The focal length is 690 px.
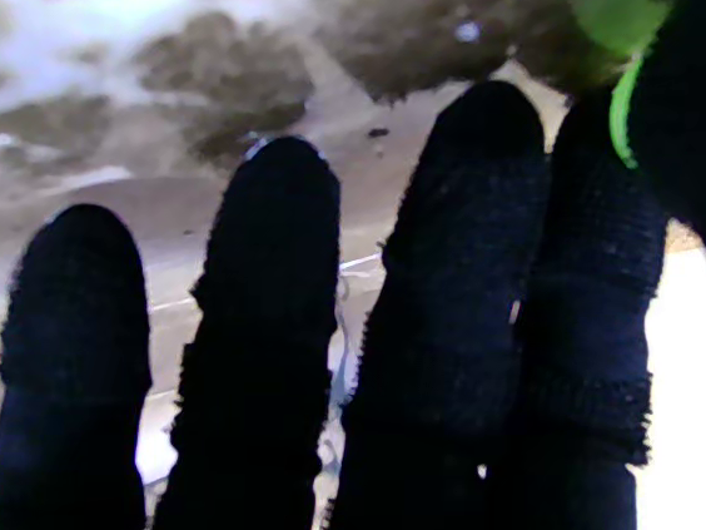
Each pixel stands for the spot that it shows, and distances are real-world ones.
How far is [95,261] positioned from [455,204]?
0.050 metres

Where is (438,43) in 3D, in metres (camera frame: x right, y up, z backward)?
(0.010, 0.025, -0.079)

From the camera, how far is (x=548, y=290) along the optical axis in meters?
0.109

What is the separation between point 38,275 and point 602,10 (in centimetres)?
8.0

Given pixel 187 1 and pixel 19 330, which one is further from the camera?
pixel 19 330

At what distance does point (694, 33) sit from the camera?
0.077m

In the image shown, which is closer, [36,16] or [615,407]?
[36,16]

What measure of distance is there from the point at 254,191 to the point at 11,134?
0.099 ft

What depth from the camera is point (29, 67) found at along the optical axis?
0.205 feet

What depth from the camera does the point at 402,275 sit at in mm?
95

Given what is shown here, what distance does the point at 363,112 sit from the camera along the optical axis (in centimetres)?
9.5

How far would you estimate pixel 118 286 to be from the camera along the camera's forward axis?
9.6 cm

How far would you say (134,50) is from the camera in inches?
2.55

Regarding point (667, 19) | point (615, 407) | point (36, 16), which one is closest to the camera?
point (36, 16)

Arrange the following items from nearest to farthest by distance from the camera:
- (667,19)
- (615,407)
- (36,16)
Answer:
(36,16) → (667,19) → (615,407)

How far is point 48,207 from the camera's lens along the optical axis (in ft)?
0.335

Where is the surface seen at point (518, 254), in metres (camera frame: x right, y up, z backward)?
(0.022, 0.001, -0.094)

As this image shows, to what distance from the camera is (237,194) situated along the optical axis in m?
0.093

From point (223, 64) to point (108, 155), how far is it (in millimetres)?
25

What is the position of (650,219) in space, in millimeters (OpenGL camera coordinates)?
(45, 7, -106)

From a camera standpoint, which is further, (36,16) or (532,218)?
(532,218)
